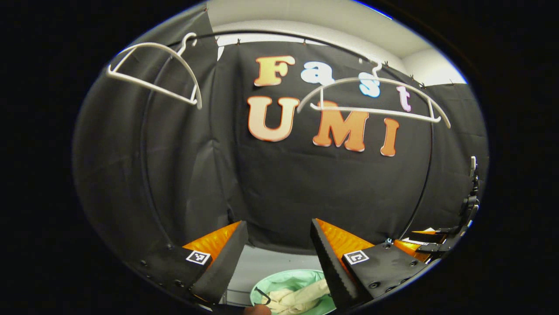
Looking at the spot at (280, 264) and the spot at (188, 111), what sits nearer the lens is the spot at (188, 111).
From where the picture was taken, the spot at (391, 148) is about 72 cm away.
From the lens, the spot at (384, 151) is about 73 cm away.
The spot at (170, 198) lies at a distance from the spot at (384, 151) of about 129 cm.
The z-distance from the camera to the spot at (361, 101) is 71 cm.
